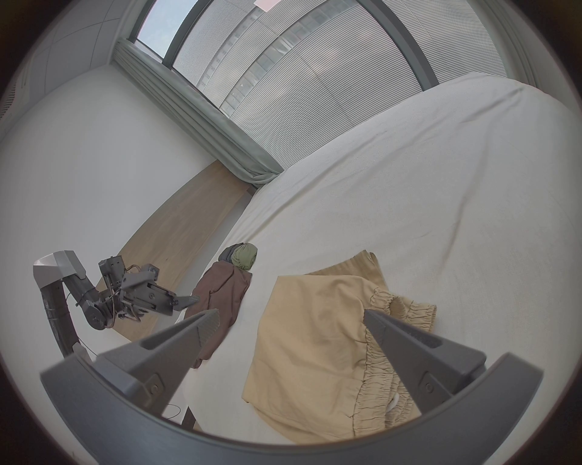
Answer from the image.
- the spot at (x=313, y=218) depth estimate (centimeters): 44.1
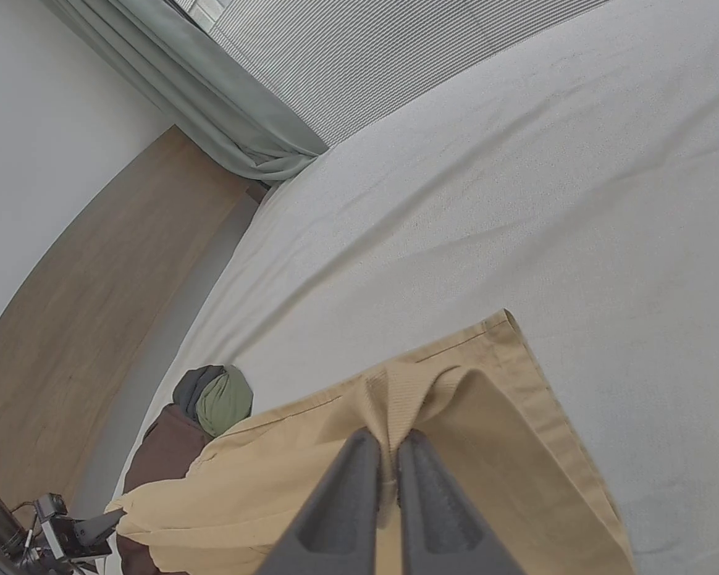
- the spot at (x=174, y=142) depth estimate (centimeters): 103.9
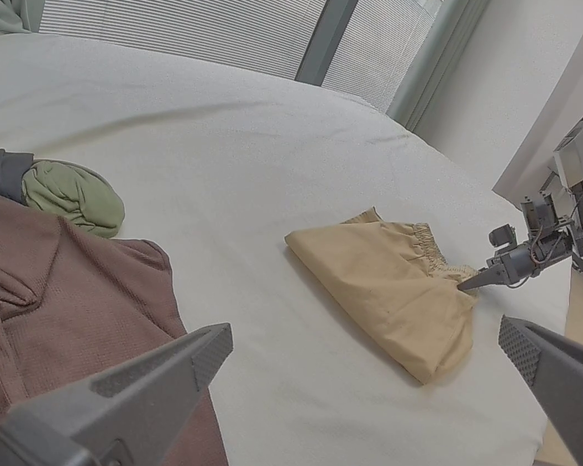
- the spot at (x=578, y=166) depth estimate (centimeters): 27.8
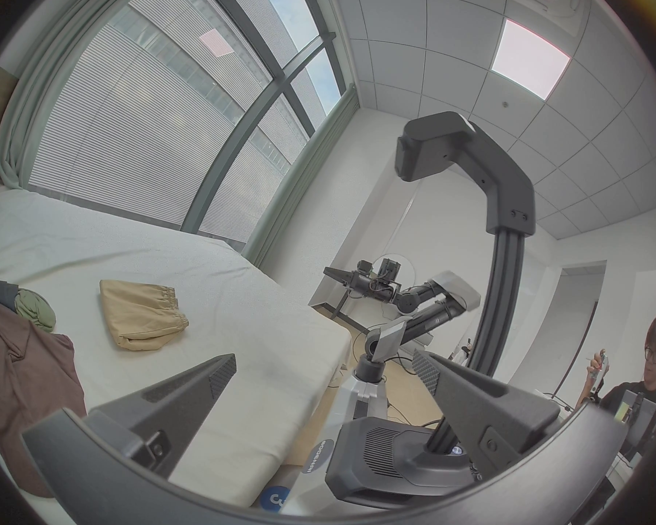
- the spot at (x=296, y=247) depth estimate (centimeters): 229.8
